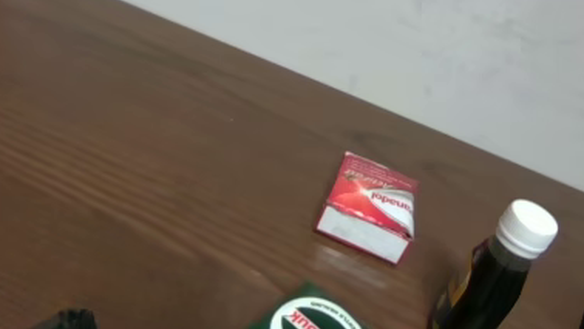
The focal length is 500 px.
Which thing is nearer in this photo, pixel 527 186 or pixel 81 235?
pixel 81 235

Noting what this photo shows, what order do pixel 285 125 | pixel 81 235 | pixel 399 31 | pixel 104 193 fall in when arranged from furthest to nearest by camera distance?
1. pixel 399 31
2. pixel 285 125
3. pixel 104 193
4. pixel 81 235

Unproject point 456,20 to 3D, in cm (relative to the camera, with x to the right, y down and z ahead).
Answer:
(17.8, -15.5, 52.7)

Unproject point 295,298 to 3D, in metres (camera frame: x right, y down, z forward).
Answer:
(0.003, 0.077, 0.291)

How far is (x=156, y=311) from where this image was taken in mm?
290

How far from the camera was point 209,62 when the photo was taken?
0.571 m

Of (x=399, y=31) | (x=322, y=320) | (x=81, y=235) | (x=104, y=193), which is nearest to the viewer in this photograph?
(x=322, y=320)

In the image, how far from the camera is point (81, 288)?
0.288m

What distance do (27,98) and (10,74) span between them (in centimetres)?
3.8

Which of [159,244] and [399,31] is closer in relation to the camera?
[159,244]

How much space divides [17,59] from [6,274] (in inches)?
9.92

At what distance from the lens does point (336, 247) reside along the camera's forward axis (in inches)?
14.83

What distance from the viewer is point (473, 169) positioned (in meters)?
0.548

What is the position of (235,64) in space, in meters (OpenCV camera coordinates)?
(-0.064, -0.117, 0.588)

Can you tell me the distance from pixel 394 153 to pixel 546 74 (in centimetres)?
19.0

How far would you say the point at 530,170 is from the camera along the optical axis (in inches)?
23.11

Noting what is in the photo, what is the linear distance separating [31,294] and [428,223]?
30.6 cm

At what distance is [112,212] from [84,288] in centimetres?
6.6

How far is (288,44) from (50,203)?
13.71 inches

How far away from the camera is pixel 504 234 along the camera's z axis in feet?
0.902

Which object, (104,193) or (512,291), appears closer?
(512,291)

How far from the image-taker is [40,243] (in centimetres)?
30.5

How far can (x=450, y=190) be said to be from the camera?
495 mm
